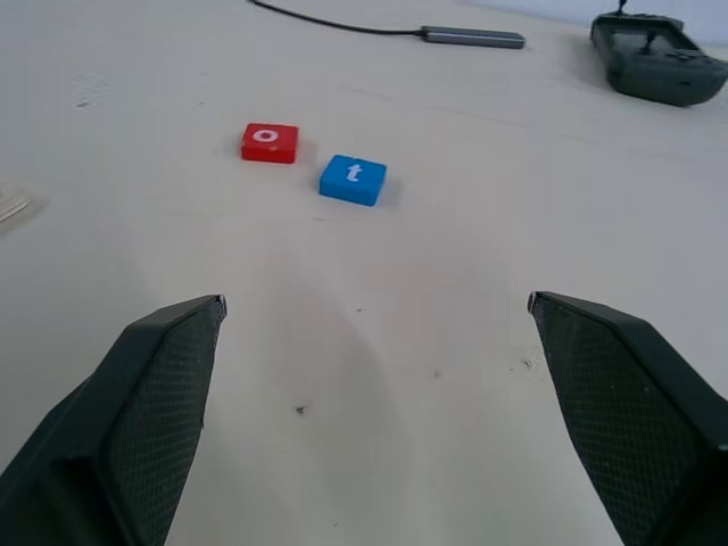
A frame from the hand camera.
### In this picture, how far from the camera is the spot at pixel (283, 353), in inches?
6.7

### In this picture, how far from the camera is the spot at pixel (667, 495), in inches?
2.4

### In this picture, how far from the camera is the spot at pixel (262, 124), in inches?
10.8

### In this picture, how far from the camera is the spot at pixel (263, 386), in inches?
6.2

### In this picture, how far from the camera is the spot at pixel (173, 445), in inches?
2.9

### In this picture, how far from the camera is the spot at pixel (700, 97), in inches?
15.0

